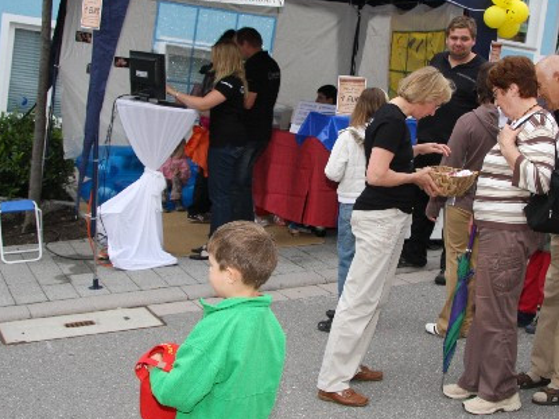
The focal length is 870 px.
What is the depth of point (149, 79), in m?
6.711
